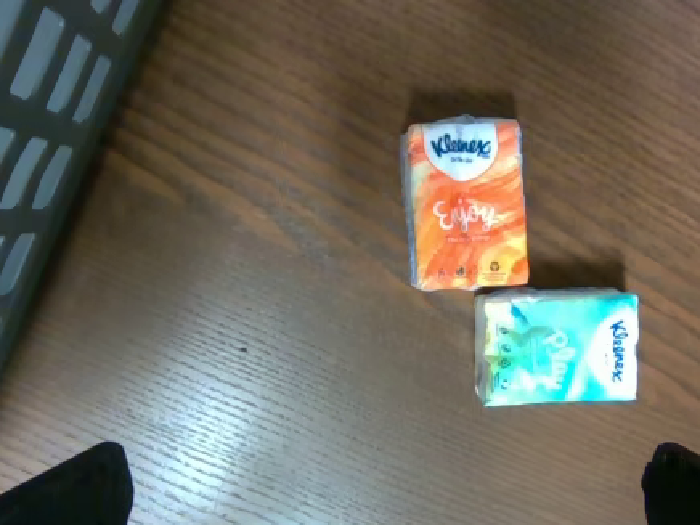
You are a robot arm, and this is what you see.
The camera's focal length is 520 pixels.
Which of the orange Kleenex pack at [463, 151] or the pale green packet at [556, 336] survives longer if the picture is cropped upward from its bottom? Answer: the orange Kleenex pack
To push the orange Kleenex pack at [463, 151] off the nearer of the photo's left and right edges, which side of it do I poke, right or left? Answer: left
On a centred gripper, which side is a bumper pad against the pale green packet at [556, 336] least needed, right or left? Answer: left
